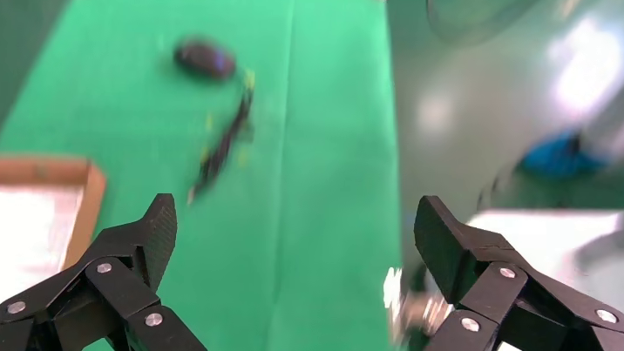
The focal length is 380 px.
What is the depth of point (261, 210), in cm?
49.8
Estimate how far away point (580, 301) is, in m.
0.097
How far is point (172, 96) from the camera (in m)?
0.593
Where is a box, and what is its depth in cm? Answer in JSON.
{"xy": [3, 209], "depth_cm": 50.0}
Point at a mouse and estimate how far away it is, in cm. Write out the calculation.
Pixel: (204, 58)
Edges: (175, 50), (235, 67)
Apparent span = √((235 - 175)² + (67 - 50)²) = 62 px
True span ≈ 10.0 cm
Distance = focal length · true span / apparent span = 380 · 10.0 / 62 = 61.3 cm
